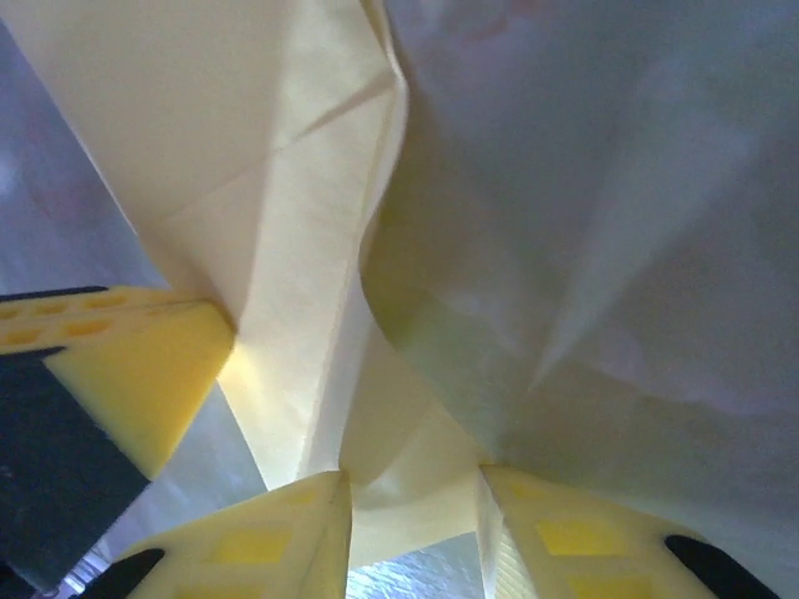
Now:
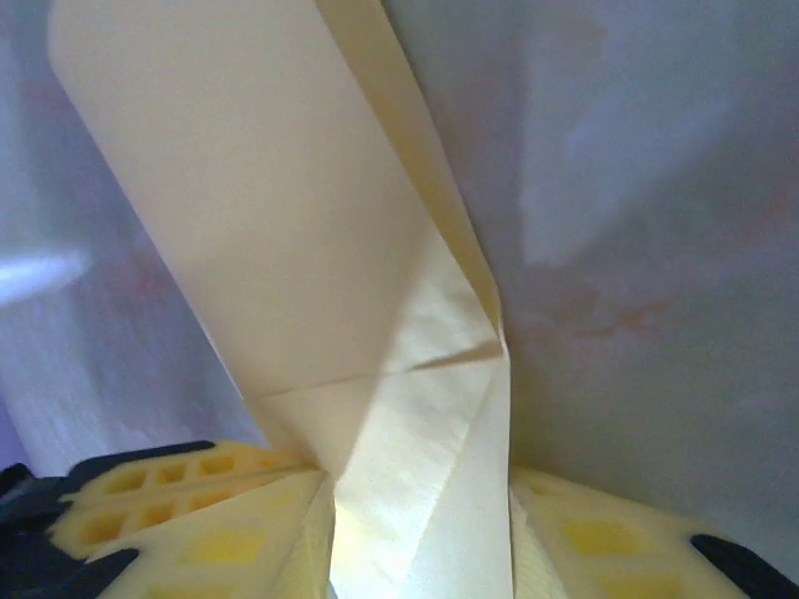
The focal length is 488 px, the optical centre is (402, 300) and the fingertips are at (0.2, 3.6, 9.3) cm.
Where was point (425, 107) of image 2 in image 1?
out of view
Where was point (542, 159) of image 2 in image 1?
out of view
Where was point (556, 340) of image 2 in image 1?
[446, 50]
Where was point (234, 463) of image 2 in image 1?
[125, 300]
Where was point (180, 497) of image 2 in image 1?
[52, 324]
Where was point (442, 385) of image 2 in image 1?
[333, 144]
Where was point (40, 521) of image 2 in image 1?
out of view
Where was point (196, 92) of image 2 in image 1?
out of view
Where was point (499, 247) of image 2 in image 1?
out of view
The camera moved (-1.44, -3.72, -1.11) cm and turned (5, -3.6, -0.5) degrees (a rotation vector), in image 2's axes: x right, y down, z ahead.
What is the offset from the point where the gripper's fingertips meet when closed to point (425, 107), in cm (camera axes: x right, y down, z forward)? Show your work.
Same point in image 1: out of view, so can't triangulate
Depth: about 8.3 cm
Right of the camera = (x - centre x) * depth / focal length = (425 - 402) * 8.3 / 488 = 0.4 cm
Down from the camera = (y - centre y) * depth / focal length = (107 - 300) * 8.3 / 488 = -3.3 cm
Offset = (right, down, depth) - fingertips = (0.4, -3.3, 8.3) - (0.2, 3.6, 9.3) = (0.2, -6.9, -1.0) cm
Would the fingertips close on that exact spot? no
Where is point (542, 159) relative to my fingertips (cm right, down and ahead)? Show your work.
Same point in image 1: out of view, so can't triangulate
Depth: about 7.3 cm
Right of the camera = (x - centre x) * depth / focal length = (542 - 402) * 7.3 / 488 = 2.1 cm
Down from the camera = (y - centre y) * depth / focal length = (159 - 300) * 7.3 / 488 = -2.1 cm
Offset = (right, down, depth) - fingertips = (2.1, -2.1, 7.3) - (0.2, 3.6, 9.3) = (1.9, -5.7, -2.0) cm
Would the fingertips close on that exact spot? no
